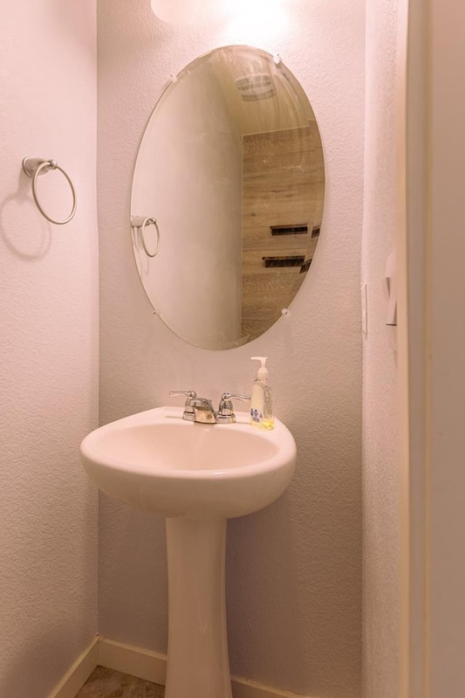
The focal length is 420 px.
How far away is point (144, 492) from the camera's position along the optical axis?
83cm

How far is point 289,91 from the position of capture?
3.68ft

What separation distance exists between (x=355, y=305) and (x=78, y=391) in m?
0.83

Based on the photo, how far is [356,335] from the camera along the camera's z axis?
1.11 m

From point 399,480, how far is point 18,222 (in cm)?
98

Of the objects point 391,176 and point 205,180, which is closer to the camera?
point 391,176

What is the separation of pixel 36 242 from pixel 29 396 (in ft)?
1.29

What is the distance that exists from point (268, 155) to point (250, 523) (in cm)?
104

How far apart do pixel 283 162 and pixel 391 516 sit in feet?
3.05

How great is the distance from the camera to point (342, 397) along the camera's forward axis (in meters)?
1.13

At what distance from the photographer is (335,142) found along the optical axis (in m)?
1.11

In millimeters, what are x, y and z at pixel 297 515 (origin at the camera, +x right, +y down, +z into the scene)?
(174, 449, 1187)

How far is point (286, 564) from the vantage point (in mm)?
1201

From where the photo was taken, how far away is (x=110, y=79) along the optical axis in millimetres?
1269

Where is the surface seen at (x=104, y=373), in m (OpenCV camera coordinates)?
(-0.41, 0.08, 1.34)

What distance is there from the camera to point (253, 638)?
1233mm

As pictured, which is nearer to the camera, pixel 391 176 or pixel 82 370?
pixel 391 176

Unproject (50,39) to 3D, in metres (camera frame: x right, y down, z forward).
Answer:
(-0.49, -0.83, 1.06)

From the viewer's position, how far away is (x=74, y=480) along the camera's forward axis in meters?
1.25

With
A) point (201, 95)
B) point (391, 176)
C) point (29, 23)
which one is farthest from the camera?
point (201, 95)

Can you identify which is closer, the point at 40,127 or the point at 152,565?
the point at 40,127

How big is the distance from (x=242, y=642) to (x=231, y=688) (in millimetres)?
107

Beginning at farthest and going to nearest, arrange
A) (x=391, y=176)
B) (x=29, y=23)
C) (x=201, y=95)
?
1. (x=201, y=95)
2. (x=29, y=23)
3. (x=391, y=176)
